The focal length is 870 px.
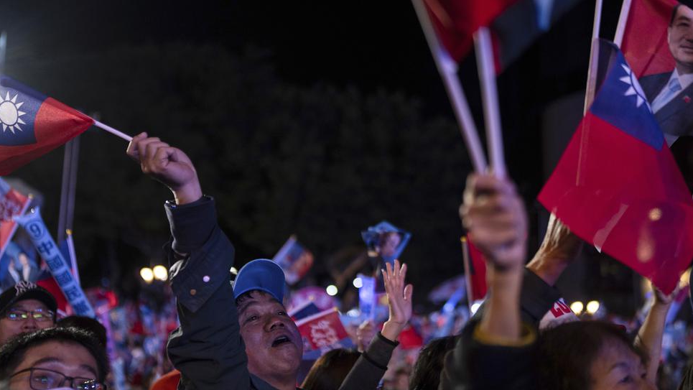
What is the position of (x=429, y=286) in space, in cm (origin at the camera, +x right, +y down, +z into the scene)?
(282, 311, 2982)

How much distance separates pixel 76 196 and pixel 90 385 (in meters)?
28.8

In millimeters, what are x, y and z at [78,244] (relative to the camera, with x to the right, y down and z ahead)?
(-9356, 1730, 30646)

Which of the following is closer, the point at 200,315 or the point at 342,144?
the point at 200,315

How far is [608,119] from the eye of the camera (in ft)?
9.06

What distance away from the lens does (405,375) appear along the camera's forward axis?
15.9 feet

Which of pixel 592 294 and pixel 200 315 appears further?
pixel 592 294

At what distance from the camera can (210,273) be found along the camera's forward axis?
254 cm

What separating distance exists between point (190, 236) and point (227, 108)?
95.6ft

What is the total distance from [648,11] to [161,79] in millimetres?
29274

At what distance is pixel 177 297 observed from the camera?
8.45 feet

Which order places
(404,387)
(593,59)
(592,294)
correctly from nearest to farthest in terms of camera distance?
(593,59), (404,387), (592,294)

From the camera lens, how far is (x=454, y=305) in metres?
14.4

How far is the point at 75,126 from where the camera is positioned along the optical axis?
3.88m

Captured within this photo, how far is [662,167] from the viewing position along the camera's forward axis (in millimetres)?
2741

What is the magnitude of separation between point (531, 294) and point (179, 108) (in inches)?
1192

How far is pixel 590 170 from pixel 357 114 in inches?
1102

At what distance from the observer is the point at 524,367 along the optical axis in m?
1.79

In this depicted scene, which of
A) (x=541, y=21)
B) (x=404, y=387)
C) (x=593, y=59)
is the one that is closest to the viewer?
(x=541, y=21)

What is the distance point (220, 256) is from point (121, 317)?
15.3m

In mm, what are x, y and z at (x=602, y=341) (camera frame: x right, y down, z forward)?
(669, 383, 2282)

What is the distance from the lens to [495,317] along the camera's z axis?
1725mm

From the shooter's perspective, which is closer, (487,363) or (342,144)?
(487,363)
